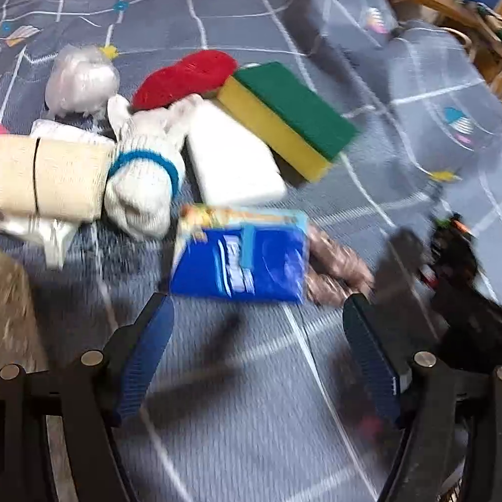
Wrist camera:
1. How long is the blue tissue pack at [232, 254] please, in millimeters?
73mm
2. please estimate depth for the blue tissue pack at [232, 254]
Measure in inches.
6in
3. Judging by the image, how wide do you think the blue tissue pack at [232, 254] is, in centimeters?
5cm
